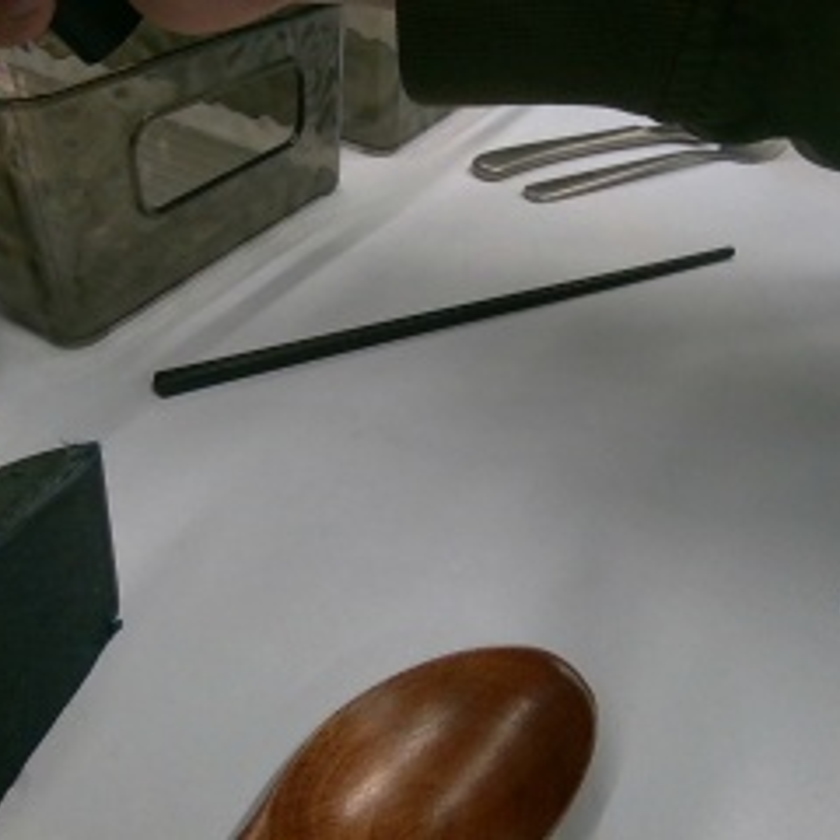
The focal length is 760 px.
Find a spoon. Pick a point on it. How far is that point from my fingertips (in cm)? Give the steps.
Where the fingertips would meet: pixel (477, 471), depth ≈ 11.4 cm
Spoon: pixel (453, 757), depth ≈ 13.9 cm
Forward = object depth − fingertip depth = 13.9 − 11.4 = 2.5 cm
Right of the fingertips ≈ -0.2 cm
Down from the fingertips ≈ 5.5 cm
Straight-line distance = √(forward² + right² + down²) = √(2.5² + (-0.2)² + 5.5²) = 6.0 cm
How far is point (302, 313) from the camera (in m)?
0.264
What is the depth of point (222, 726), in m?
0.158
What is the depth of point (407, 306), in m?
0.273
